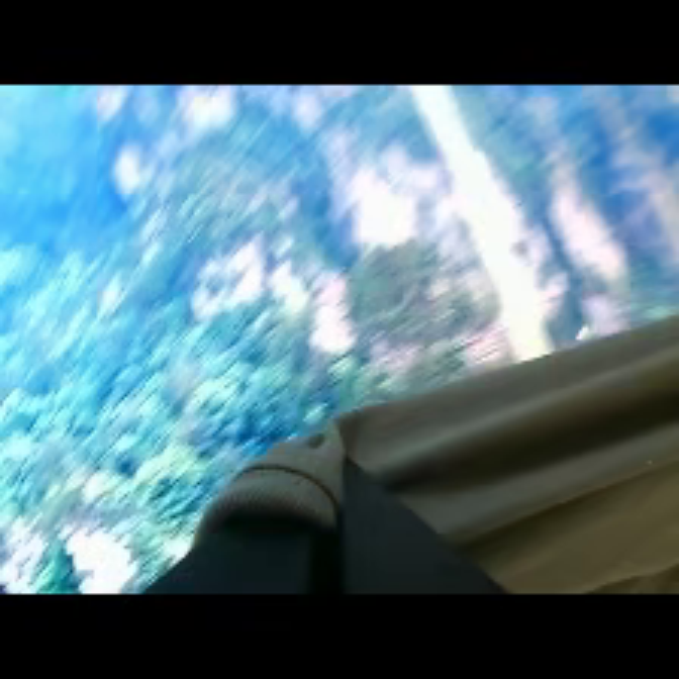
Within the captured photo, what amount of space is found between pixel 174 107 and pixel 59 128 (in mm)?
87

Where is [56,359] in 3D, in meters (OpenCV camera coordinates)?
(-0.175, 0.005, 0.489)

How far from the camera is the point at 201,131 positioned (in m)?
0.557

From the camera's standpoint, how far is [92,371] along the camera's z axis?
19.52 inches

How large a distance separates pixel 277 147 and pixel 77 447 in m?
0.276

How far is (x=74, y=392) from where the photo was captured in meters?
0.489

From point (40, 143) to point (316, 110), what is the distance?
21.7 centimetres

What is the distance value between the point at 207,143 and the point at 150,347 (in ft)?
0.544

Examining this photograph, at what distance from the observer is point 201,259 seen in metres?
0.538

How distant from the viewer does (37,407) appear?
47.9cm

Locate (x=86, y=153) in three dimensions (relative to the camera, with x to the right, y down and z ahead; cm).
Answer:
(-16.6, -14.3, 52.3)

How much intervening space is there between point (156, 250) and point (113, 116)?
0.345 ft

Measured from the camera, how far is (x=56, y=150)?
20.32 inches

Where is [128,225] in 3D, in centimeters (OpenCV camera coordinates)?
(-13.5, -9.1, 52.4)

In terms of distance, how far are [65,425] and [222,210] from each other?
0.196 metres

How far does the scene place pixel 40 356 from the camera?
0.486 meters

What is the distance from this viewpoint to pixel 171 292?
20.70 inches

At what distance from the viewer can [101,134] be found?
1.738ft
